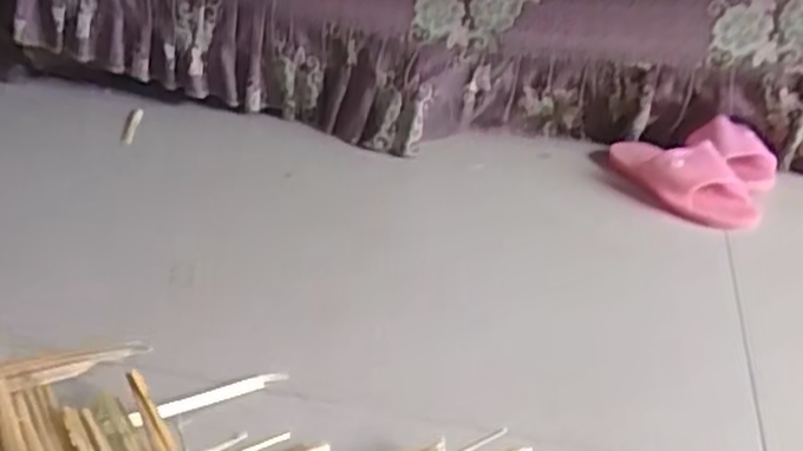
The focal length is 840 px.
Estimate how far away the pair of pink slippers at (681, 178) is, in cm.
114.2
